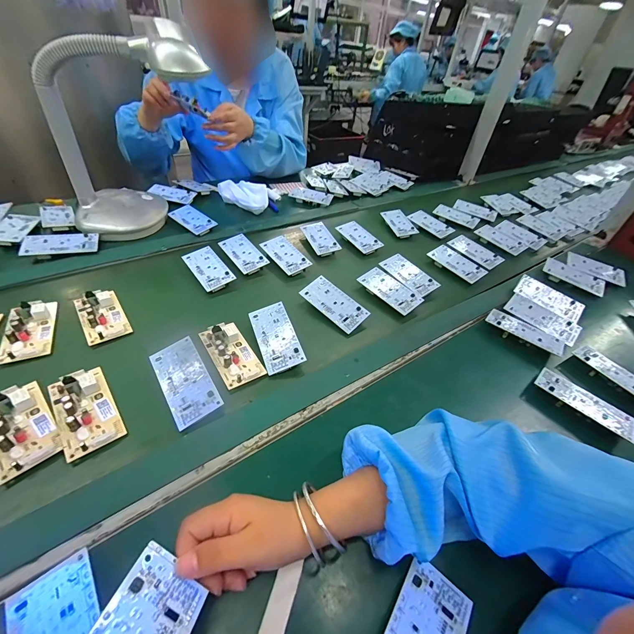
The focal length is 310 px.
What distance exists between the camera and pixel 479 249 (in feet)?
2.211

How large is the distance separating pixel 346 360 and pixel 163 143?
753mm

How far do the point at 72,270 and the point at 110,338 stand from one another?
8.15 inches

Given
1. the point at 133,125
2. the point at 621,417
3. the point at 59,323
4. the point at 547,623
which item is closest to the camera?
the point at 547,623

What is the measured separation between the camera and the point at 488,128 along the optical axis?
90.1cm

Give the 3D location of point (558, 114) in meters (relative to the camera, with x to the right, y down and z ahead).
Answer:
(0.873, -0.732, 1.105)

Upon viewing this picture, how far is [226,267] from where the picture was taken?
1.803 ft

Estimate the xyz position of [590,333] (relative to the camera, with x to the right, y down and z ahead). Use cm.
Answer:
(48.5, 2.9, 54.3)

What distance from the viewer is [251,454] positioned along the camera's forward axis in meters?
0.336

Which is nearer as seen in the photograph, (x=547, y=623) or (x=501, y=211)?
(x=547, y=623)

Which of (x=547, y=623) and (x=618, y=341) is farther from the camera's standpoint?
(x=618, y=341)

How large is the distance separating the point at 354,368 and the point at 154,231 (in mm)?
510

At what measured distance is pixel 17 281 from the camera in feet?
1.674

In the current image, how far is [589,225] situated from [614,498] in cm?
96.0

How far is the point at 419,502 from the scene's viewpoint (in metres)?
0.268

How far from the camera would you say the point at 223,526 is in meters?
0.233

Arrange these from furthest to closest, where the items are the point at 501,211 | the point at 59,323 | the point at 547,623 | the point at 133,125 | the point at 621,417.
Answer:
1. the point at 501,211
2. the point at 133,125
3. the point at 59,323
4. the point at 621,417
5. the point at 547,623

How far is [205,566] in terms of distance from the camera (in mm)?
212

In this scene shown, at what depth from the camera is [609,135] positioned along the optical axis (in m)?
1.537

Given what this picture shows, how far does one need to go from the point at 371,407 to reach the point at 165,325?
331 mm

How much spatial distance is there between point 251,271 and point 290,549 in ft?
1.431

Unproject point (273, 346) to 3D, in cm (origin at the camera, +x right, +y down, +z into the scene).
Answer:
(-6.2, 4.2, 43.8)
